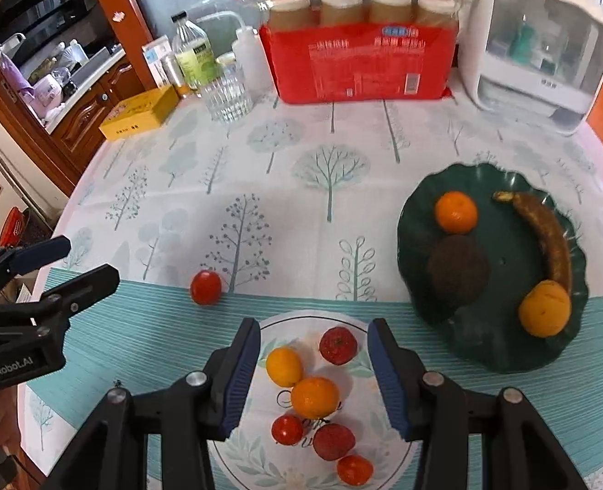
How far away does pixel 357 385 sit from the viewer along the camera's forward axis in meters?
0.222

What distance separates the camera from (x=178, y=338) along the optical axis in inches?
10.63

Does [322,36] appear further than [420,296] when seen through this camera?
Yes

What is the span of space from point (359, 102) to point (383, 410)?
1.402ft

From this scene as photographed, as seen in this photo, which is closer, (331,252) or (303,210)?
(331,252)

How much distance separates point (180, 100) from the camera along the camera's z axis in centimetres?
52.8

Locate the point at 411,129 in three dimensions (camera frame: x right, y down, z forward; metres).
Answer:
(0.158, -0.169, 0.361)

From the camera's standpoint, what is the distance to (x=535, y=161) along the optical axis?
302mm

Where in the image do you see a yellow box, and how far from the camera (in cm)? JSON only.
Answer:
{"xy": [139, 113], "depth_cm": 45.3}

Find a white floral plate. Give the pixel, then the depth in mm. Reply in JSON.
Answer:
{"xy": [262, 482], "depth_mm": 188}

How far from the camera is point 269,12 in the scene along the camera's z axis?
273 millimetres

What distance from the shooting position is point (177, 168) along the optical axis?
0.402 meters

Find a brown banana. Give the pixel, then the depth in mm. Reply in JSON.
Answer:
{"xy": [546, 234], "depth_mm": 217}

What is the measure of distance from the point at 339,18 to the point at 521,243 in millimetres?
358

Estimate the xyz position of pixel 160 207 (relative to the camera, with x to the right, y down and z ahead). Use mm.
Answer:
(-204, -54, 367)

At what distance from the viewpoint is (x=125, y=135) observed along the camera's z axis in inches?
19.70

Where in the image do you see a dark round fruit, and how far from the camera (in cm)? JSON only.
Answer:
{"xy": [458, 269], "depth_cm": 20.0}

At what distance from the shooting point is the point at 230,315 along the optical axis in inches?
10.78

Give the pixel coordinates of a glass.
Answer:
(226,92)

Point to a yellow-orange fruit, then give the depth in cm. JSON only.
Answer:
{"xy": [544, 309], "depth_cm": 17.2}

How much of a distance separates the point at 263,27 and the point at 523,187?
403mm

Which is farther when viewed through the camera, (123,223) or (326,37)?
(123,223)

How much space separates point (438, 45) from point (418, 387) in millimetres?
424
